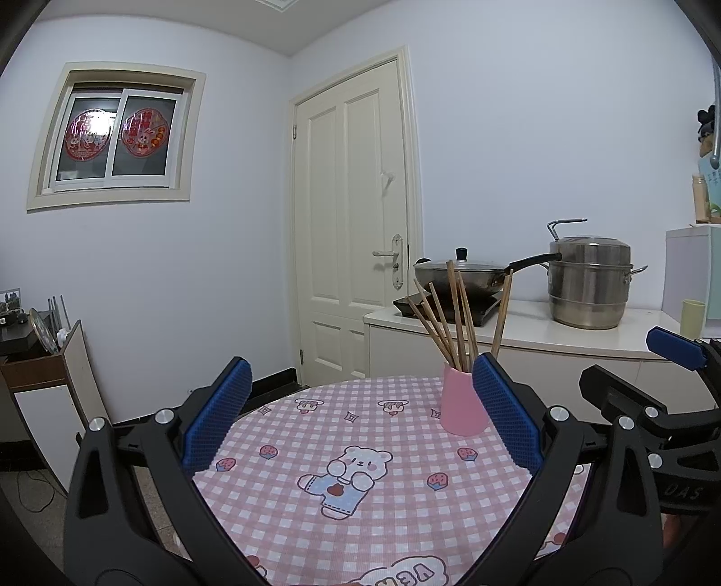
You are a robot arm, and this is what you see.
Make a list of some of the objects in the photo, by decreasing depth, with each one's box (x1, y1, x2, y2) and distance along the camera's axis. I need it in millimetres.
- white door: [294, 61, 408, 386]; 1458 mm
- white cabinet: [367, 327, 444, 378]; 762 mm
- black stove: [393, 292, 501, 327]; 669 mm
- stainless steel steamer pot: [548, 219, 648, 330]; 534 mm
- white cabinet: [498, 348, 640, 423]; 489 mm
- pink cup: [440, 364, 490, 437]; 343 mm

